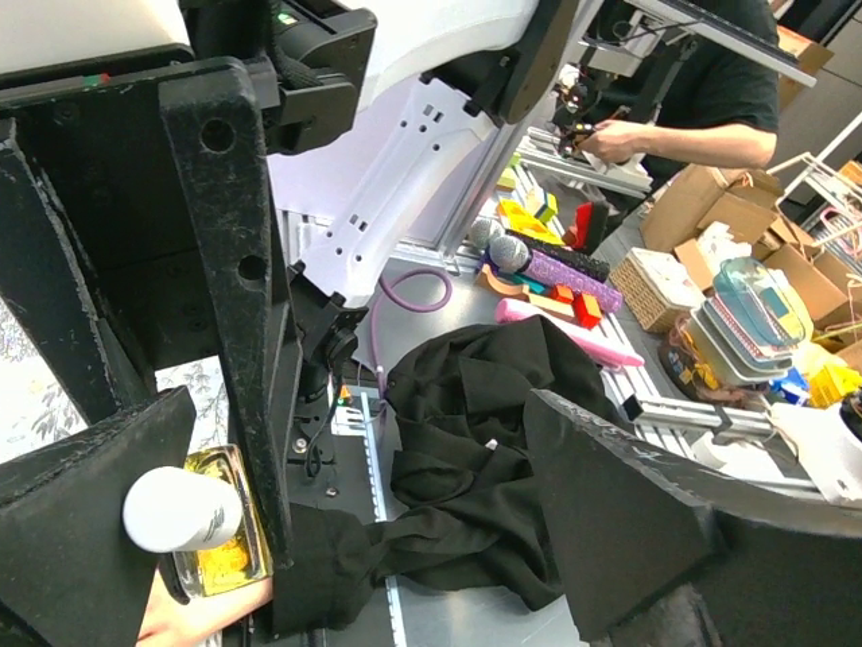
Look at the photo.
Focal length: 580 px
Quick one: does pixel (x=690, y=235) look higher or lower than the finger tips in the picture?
Higher

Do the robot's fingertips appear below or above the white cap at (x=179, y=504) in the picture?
Above

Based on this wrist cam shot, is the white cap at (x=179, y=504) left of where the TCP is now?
Yep

